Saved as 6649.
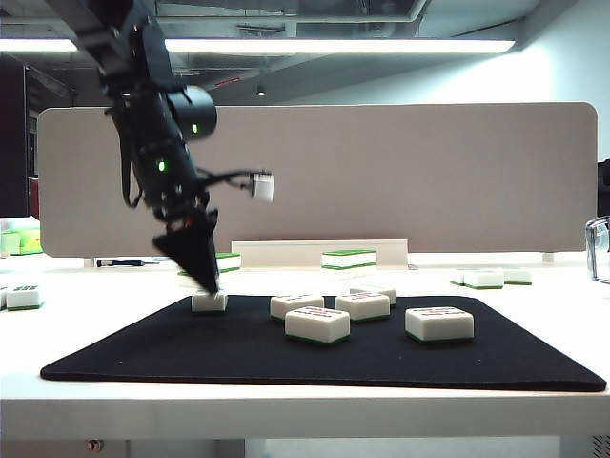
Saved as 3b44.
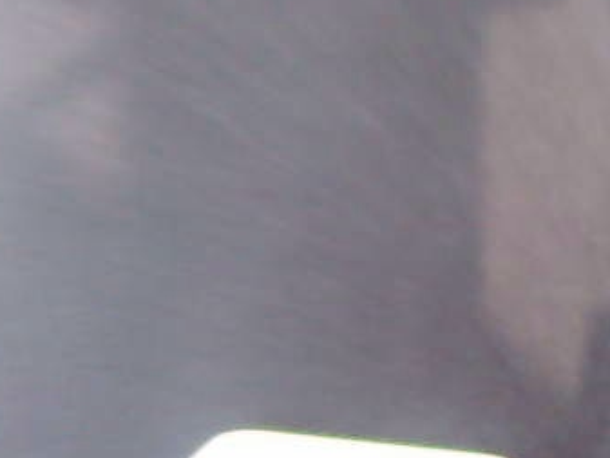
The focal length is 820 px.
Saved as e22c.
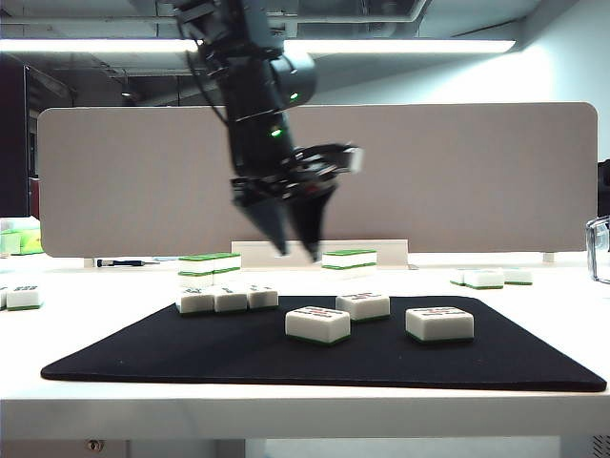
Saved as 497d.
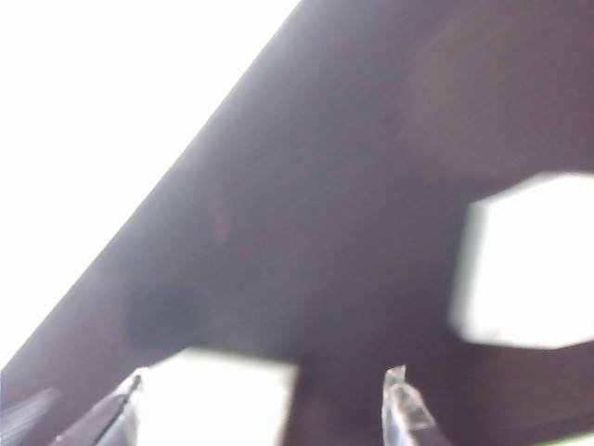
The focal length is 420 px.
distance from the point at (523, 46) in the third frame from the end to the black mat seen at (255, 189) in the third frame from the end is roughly 46 mm
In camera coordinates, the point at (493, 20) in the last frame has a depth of 142 mm.
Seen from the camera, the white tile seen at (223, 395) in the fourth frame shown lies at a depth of 161 mm.
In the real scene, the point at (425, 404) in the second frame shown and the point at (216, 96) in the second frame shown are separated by 58 mm, point to point.
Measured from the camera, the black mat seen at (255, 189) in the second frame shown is 129 mm away.
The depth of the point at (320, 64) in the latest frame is 148 mm.
